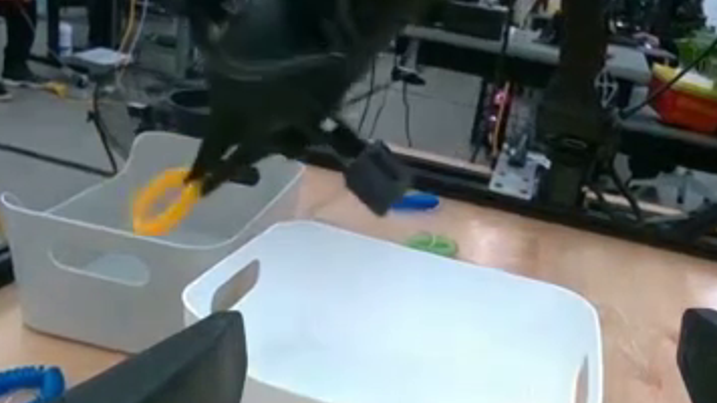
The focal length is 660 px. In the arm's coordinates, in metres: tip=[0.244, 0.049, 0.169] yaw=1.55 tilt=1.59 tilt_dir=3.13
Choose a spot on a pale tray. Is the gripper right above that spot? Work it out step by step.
Pale tray: at (77, 260)
Going straight down, the gripper lands: below the image
Offset right in the image ≈ -0.168 m
Offset up in the image ≈ 0.228 m
Image right, in the arm's axes = (cos(yaw), sin(yaw)) = (cos(1.55), sin(1.55)) = (0.021, 1.000)
Image up, in the arm's axes = (-sin(yaw), cos(yaw)) = (-1.000, 0.021)
Move = offset right * image right + offset up * image up = -0.168 * (0.021, 1.000) + 0.228 * (-1.000, 0.021) = (-0.232, -0.163) m
Goal = tip + move = (0.244, 0.049) + (-0.232, -0.163) = (0.012, -0.114) m
Distance to move = sqrt((-0.232)^2 + (-0.163)^2) = 0.284 m
Lined up (within 0.02 m)? 0.284 >= 0.02, so no
